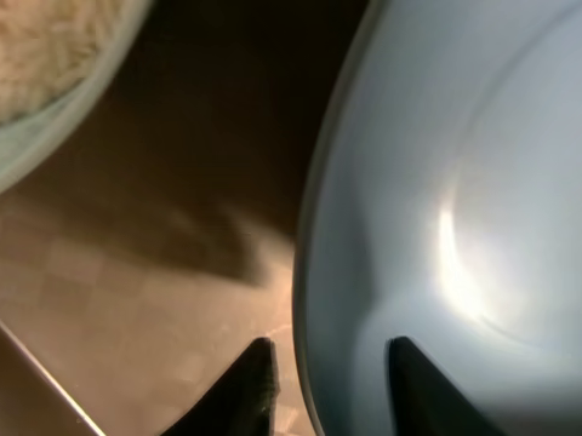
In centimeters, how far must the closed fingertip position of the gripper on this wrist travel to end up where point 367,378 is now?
1.4

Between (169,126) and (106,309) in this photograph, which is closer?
(169,126)

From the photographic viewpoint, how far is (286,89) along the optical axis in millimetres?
91

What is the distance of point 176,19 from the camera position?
0.279ft

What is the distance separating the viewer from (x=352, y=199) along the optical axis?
9.0 cm

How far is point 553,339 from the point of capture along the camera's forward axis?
4.55 inches

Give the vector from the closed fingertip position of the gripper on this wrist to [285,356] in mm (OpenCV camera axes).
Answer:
(-10, 9, 29)

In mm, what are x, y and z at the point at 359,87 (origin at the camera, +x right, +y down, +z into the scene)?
(15, -28, 83)

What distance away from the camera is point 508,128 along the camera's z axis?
0.295ft

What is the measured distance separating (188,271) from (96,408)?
0.199 ft

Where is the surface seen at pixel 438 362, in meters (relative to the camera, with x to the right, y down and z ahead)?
(0.044, 0.043, 0.113)

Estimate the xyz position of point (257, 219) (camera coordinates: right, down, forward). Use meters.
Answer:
(-0.008, 0.000, 0.104)

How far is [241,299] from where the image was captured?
11.5cm

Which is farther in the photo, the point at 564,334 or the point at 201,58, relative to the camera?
the point at 564,334

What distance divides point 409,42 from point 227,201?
56 millimetres

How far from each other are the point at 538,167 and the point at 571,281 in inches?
1.56

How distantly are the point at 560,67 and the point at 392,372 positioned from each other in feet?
0.26

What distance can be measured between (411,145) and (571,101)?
0.04 m

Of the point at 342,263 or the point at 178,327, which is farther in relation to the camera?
the point at 178,327

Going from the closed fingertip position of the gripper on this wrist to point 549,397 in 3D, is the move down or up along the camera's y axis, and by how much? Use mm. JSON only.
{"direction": "down", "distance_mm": 26}

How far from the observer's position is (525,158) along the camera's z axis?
9.3 centimetres

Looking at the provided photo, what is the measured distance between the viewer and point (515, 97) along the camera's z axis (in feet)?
0.28

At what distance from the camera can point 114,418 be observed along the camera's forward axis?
5.23 inches

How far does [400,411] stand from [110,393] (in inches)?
3.73

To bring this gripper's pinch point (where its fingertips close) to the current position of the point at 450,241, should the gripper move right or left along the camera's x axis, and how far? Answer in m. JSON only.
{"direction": "right", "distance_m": 0.034}
